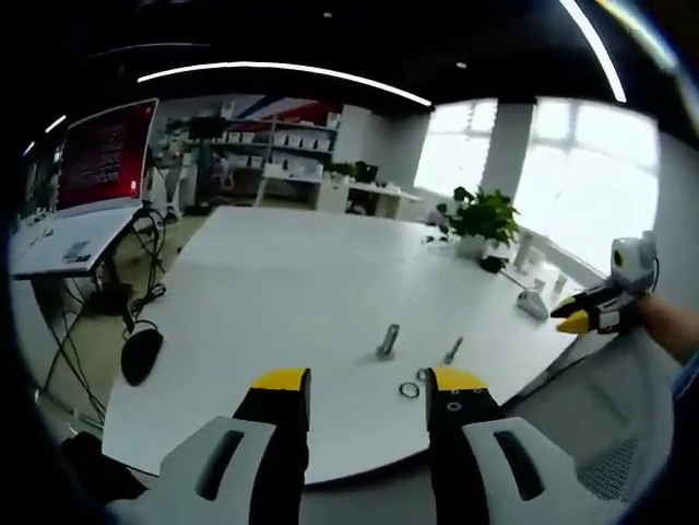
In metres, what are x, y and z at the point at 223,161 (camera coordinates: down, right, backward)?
(-2.157, -2.872, -3.739)

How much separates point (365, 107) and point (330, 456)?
6.605 m

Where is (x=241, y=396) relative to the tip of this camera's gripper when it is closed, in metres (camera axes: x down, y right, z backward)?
(0.127, -0.165, -0.125)

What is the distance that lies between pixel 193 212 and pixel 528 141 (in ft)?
17.965

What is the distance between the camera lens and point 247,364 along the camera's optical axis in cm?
30.1

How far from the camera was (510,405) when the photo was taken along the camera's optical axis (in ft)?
0.975

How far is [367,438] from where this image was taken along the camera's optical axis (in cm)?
23.8

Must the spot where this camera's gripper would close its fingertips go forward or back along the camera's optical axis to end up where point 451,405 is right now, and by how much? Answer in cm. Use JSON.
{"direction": "back", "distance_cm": 5.1}

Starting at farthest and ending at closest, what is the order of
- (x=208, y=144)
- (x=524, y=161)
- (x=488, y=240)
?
1. (x=208, y=144)
2. (x=524, y=161)
3. (x=488, y=240)

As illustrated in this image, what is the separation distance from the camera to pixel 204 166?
3.490 metres

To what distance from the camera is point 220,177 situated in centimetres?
386.0

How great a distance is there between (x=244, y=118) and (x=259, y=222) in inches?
190.73

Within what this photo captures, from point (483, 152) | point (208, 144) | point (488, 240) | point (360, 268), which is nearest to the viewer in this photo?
point (360, 268)

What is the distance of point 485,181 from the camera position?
9.910ft

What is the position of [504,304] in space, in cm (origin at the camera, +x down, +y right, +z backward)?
(12.5, 46.8, -66.4)

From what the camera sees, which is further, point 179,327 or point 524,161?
point 524,161

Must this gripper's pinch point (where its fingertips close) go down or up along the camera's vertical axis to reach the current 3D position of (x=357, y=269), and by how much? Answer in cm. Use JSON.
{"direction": "up", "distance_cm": 4.3}

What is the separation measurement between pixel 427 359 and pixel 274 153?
548.3 cm

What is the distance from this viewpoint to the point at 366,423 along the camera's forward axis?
259 mm

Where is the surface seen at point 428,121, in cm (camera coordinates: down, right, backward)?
(-324.2, 145.6, -430.7)

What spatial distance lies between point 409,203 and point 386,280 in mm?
3731

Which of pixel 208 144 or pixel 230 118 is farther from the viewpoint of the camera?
pixel 230 118

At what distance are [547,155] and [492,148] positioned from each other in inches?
40.38

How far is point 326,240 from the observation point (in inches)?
33.72

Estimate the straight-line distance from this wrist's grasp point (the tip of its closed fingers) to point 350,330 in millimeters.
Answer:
315

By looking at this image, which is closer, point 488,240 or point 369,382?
point 369,382

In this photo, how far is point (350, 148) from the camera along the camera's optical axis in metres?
5.424
